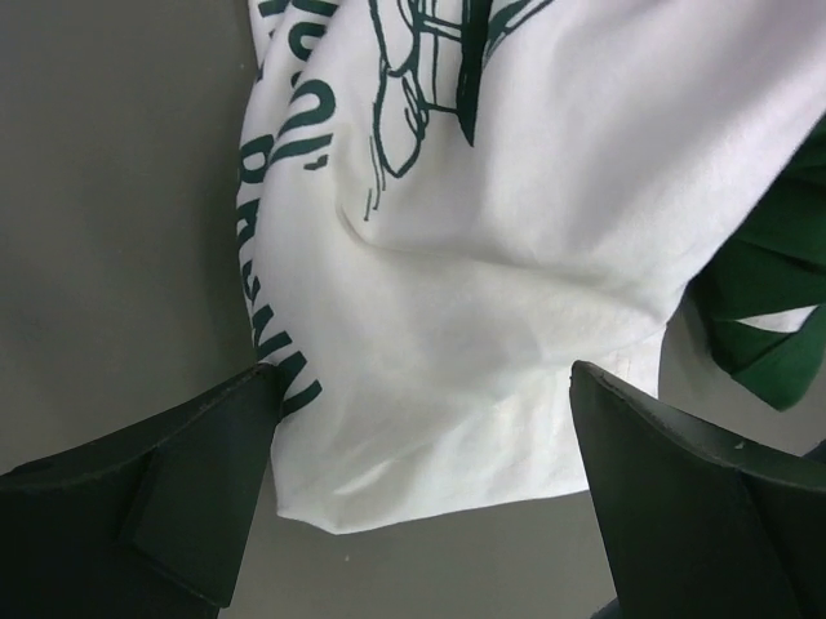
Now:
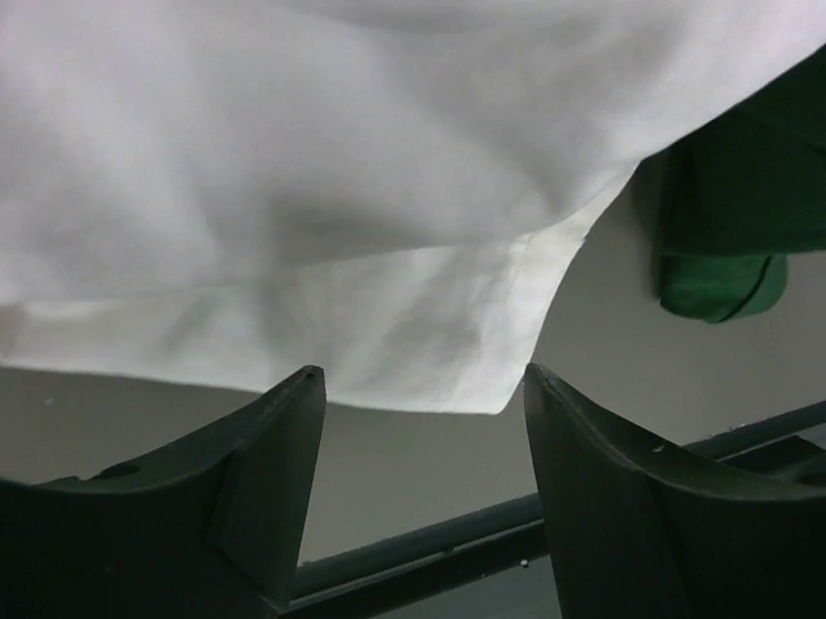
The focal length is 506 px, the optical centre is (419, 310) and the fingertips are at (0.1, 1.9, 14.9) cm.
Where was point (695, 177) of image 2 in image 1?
[715, 279]
